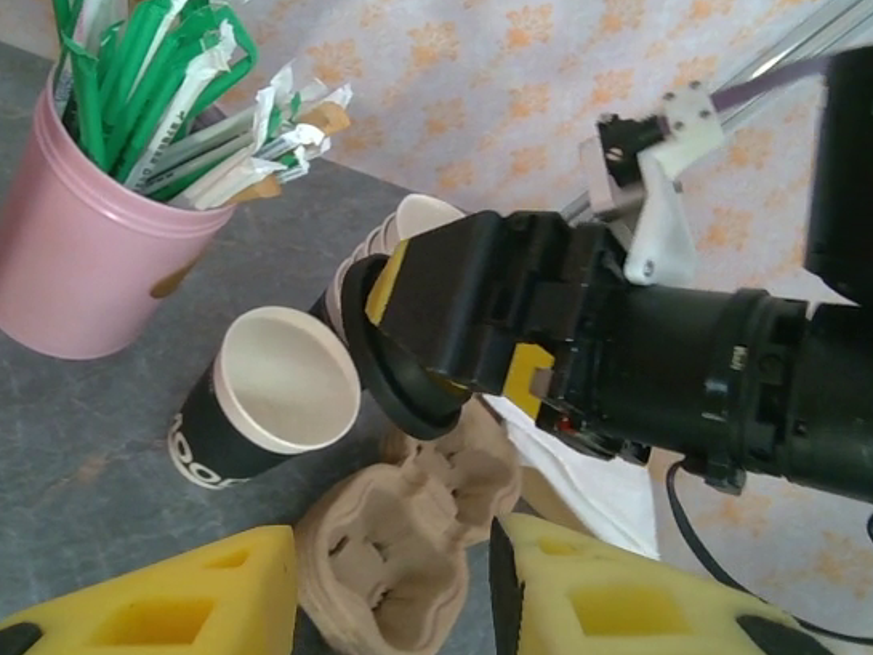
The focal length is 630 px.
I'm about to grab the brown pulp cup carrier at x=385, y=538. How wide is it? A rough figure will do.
10 centimetres.

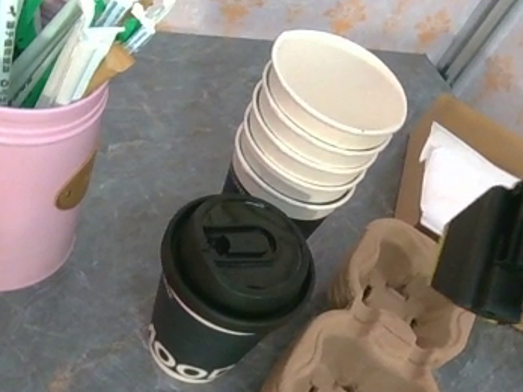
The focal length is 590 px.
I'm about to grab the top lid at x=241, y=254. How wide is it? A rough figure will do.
8 centimetres.

